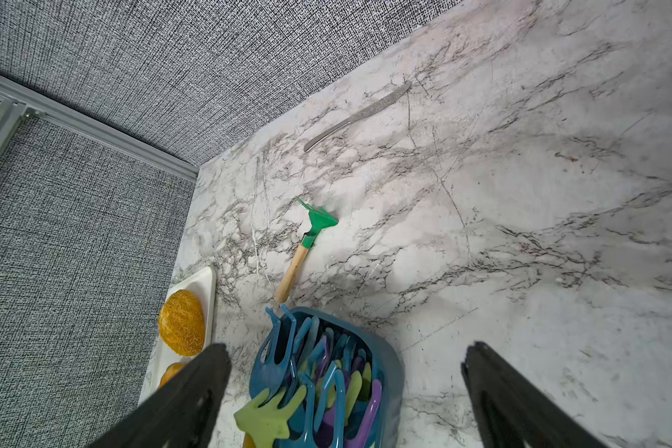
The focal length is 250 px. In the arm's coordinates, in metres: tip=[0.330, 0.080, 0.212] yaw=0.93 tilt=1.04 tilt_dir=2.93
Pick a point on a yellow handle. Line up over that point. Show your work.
Yellow handle: at (289, 277)
Going straight down, the gripper lands at: (468, 351)
Offset right in the picture ~ -0.241 m
Offset up in the picture ~ 0.092 m
Picture right, in the arm's axes = (cos(yaw), sin(yaw)) = (cos(0.93), sin(0.93)) = (0.598, 0.802)
Picture up, in the arm's axes = (-sin(yaw), cos(yaw)) = (-0.802, 0.598)
Move = offset right * picture right + offset up * picture up = -0.241 * (0.598, 0.802) + 0.092 * (-0.802, 0.598) = (-0.218, -0.138) m
Goal = tip + move = (0.330, 0.080) + (-0.218, -0.138) = (0.112, -0.058) m
Distance to move = sqrt((-0.218)**2 + (-0.138)**2) = 0.258 m
Lined up before moving (within 0.02 m)? 0.258 >= 0.02, so no
